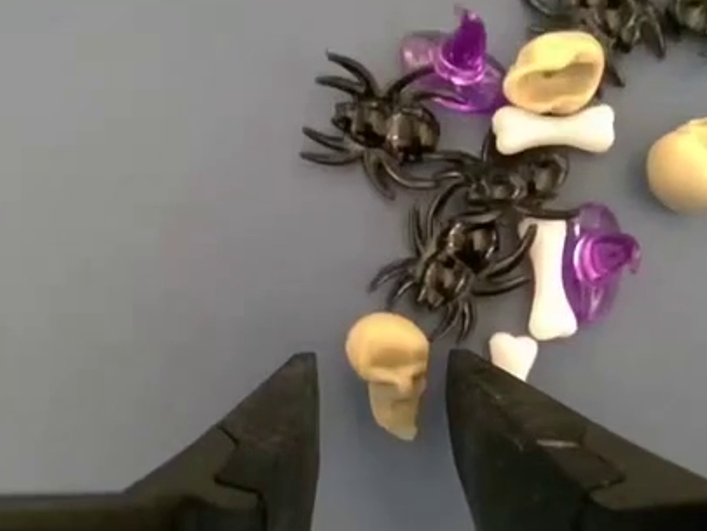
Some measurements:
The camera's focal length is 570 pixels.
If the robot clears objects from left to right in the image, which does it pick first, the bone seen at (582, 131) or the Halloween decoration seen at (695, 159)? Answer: The bone
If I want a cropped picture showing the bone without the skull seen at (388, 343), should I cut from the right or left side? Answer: Left
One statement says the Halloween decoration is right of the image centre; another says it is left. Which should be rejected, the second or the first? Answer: The second
